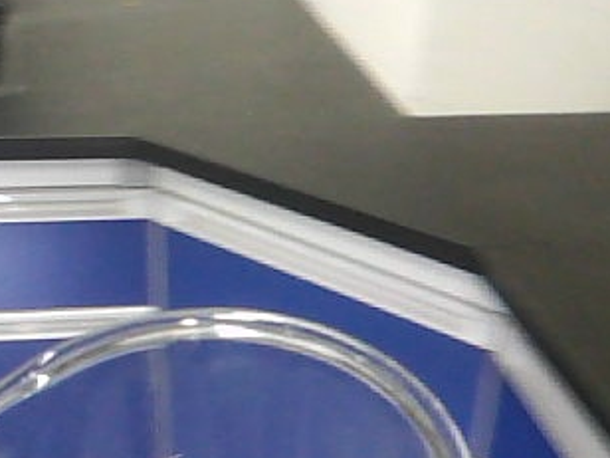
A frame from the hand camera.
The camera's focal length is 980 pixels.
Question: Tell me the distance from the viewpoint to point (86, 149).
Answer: 95.5 cm

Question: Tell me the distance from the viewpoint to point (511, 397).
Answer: 80.9 cm

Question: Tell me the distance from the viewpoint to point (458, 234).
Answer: 81.4 cm

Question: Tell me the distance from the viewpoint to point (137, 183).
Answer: 99.0 cm

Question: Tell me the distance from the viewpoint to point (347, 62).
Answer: 120.2 cm

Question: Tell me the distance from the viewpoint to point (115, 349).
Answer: 13.2 cm

